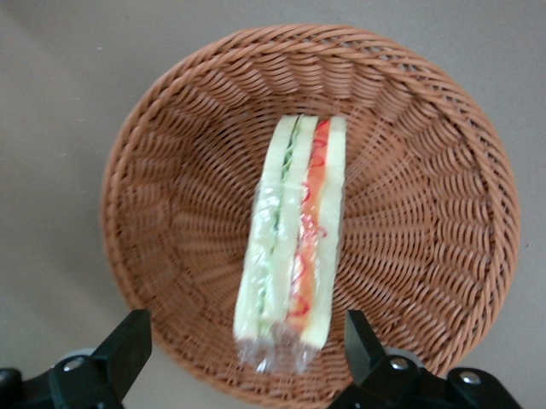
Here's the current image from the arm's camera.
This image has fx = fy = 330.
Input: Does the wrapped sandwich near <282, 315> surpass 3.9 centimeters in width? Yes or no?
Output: Yes.
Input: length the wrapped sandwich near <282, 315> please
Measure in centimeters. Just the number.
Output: 16.0
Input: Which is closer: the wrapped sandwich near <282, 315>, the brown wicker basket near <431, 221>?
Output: wrapped sandwich
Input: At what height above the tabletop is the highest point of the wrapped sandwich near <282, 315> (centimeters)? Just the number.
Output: 13.5
